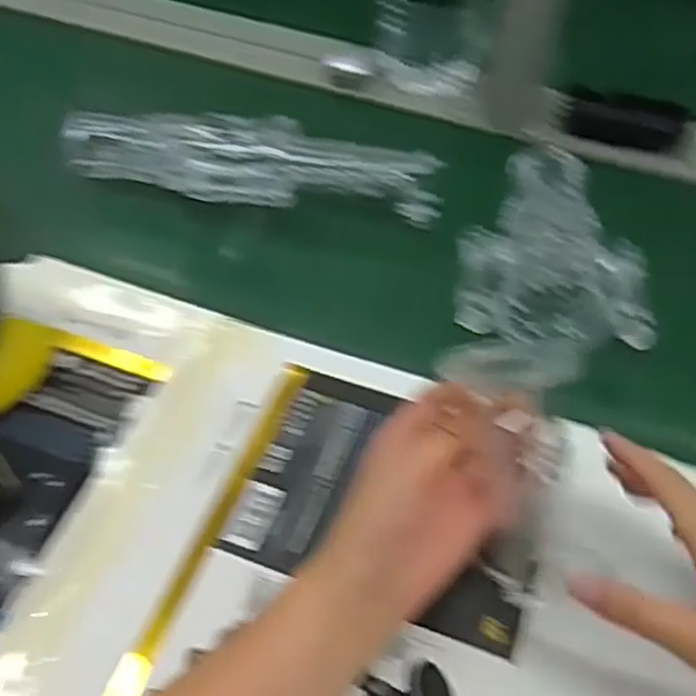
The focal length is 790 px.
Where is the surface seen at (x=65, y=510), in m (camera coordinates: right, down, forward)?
(-0.174, 0.100, 0.485)

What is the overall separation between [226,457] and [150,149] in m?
0.278

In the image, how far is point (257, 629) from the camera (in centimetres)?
37.2

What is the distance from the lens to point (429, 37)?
763 mm

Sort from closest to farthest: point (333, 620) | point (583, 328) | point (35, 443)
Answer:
point (333, 620) < point (35, 443) < point (583, 328)

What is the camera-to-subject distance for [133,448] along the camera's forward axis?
509 mm

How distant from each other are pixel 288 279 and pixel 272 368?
1.473 ft

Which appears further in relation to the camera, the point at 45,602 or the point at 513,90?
the point at 513,90

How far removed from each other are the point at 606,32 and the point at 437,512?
100.3 centimetres

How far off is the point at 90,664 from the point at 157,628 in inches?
1.52

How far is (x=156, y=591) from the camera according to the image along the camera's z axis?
17.78 inches

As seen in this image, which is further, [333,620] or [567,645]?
[567,645]

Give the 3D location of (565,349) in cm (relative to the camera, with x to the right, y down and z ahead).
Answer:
(15.8, 0.1, 57.2)

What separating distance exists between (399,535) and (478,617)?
0.093 meters

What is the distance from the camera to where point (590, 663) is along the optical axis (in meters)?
0.427

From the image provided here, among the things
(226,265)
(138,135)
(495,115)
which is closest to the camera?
(138,135)

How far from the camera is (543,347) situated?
58.0cm

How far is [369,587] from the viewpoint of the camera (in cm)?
39.1

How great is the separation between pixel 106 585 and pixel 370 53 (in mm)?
564

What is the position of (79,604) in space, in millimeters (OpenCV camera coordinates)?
(-153, 146, 449)

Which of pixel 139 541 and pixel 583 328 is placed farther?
pixel 583 328

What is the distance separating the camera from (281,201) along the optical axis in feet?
2.077

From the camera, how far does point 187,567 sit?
0.462 m
